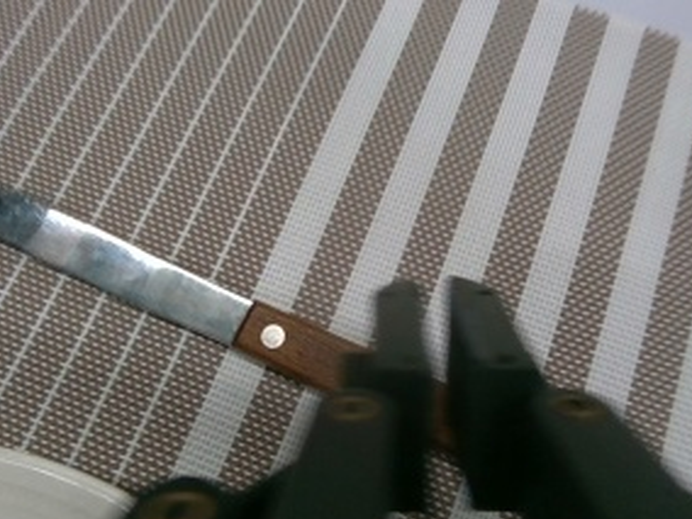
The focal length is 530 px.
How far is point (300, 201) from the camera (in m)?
0.150
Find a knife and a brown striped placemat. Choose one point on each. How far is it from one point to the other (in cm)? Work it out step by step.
Knife: pixel (244, 322), depth ≈ 13.1 cm
Brown striped placemat: pixel (330, 147), depth ≈ 15.4 cm
Gap across the image ≈ 5.3 cm
Depth gap = 15.4 - 13.1 = 2.3 cm
Total distance = √(gap across the image² + depth gap²) = √(5.3² + 2.3²) = 5.8 cm
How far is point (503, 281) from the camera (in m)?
0.145
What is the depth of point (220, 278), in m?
0.144
